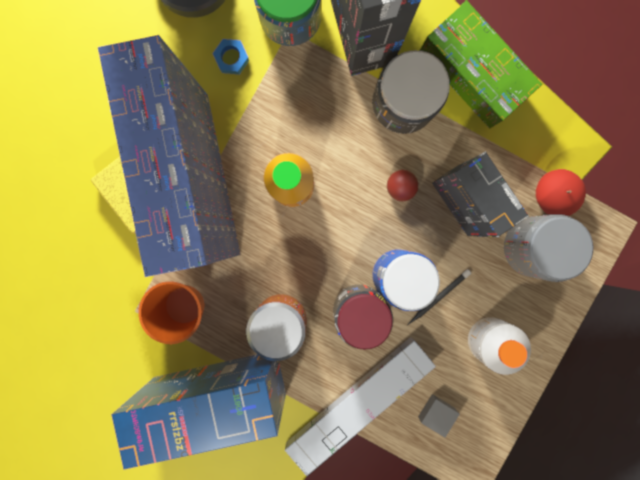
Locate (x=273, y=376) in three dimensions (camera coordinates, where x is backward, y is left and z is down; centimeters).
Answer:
(-87.3, 5.3, 15.4)

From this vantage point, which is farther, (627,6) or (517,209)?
(627,6)

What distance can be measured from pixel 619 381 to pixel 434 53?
692mm

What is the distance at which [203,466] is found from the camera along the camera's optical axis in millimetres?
986

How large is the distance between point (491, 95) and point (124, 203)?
461mm

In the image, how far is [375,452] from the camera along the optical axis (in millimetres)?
1797

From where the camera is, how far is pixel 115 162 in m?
0.95

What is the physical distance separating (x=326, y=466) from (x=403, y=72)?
1.18 meters

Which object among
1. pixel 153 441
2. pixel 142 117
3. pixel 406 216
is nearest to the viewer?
pixel 142 117

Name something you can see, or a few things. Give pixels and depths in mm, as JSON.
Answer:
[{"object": "jar", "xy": [549, 247], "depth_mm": 862}]

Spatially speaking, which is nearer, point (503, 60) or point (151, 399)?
point (151, 399)

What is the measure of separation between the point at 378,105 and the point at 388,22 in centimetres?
16.3

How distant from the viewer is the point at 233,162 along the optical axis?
38.66 inches

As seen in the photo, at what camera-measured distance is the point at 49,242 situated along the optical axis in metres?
0.98

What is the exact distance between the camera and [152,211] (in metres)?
0.68

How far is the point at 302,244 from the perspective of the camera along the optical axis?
983 mm

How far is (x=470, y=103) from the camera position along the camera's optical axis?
0.97 metres

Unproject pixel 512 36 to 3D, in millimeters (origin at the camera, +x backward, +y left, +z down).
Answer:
(-1788, -446, -472)
